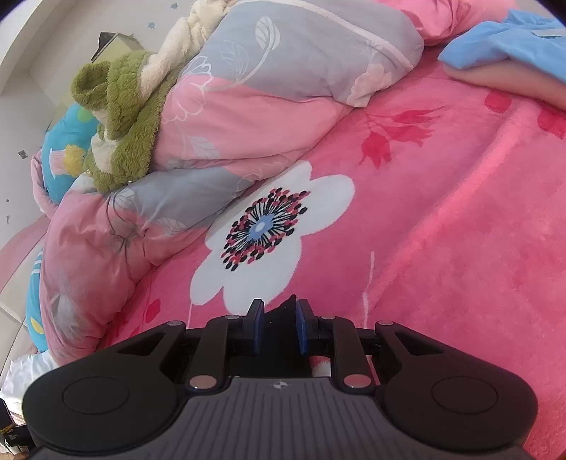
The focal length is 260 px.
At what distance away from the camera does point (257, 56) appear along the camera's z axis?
0.276 meters

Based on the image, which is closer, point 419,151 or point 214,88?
point 419,151

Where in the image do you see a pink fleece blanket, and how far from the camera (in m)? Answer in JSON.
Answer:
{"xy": [442, 230], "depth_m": 0.154}

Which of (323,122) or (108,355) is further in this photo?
(323,122)

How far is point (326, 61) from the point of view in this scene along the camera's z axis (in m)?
0.290

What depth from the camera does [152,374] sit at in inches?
2.15

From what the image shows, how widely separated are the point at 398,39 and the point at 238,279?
0.413 meters

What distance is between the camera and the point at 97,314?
1.283ft

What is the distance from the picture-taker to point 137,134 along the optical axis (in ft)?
1.032

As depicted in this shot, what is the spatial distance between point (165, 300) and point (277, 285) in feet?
0.753

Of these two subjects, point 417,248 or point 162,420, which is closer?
point 162,420

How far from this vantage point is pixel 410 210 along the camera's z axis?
0.187 m

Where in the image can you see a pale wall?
[32,46]

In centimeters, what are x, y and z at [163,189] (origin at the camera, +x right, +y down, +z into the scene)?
(-17.2, -7.8, 35.4)

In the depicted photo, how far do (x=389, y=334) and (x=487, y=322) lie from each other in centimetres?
7.1

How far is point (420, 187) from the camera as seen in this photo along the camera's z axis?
0.195 metres

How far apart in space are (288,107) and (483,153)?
0.828 ft

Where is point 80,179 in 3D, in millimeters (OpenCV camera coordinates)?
(-384, -121, 388)

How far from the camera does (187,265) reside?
1.281 ft
